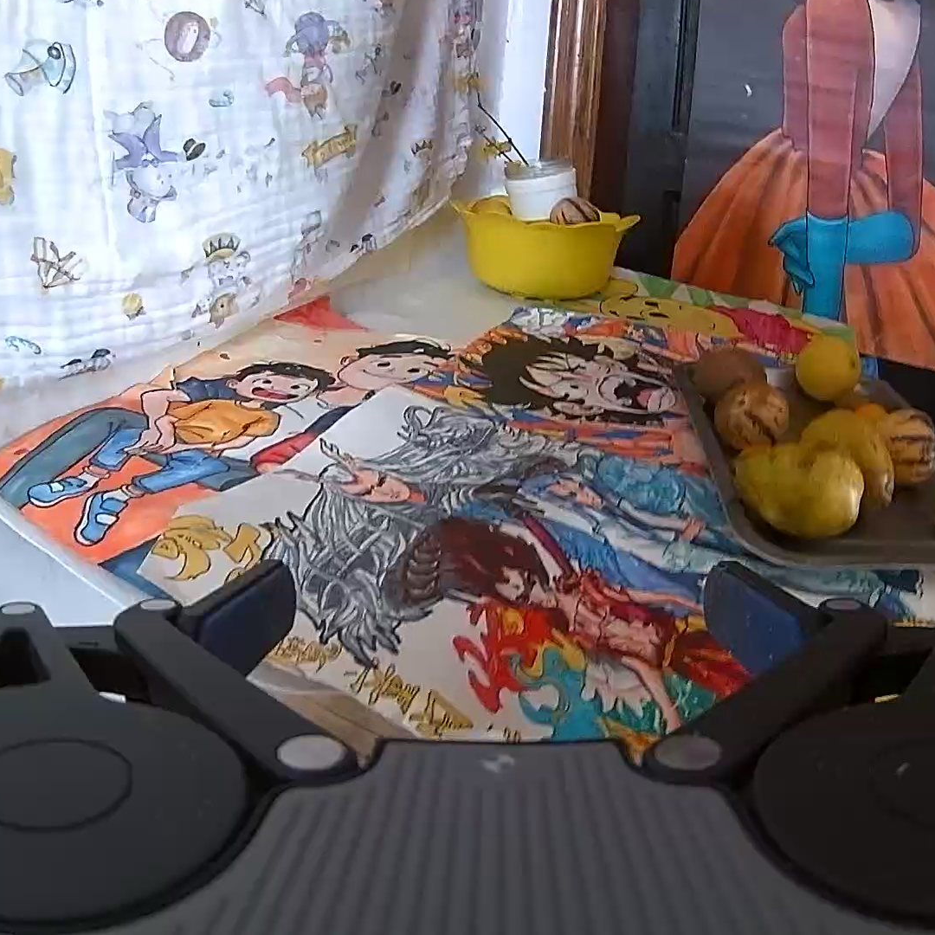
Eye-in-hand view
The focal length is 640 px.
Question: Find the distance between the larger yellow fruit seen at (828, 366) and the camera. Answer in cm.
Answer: 46.9 centimeters

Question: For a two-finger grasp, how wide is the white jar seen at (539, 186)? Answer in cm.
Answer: 7.6 centimeters

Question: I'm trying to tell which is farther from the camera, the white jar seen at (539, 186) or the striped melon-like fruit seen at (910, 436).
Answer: the white jar

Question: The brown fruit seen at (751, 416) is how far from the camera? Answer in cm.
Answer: 38.8 centimeters

